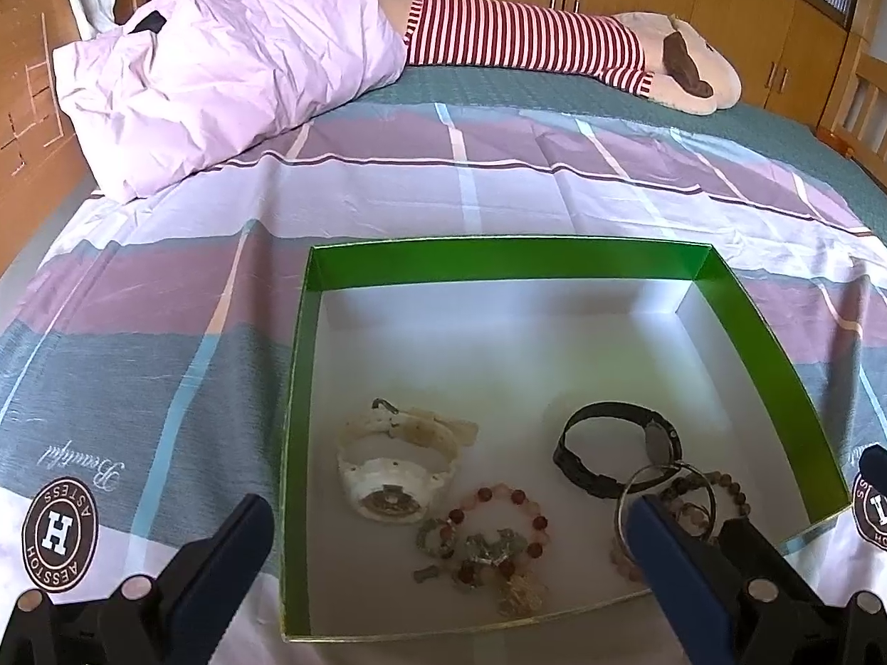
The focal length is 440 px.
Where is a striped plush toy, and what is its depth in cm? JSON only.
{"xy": [655, 57], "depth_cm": 67.6}
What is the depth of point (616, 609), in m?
0.190
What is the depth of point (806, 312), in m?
0.337
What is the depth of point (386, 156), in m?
0.453
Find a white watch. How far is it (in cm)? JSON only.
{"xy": [395, 491], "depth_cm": 19.5}
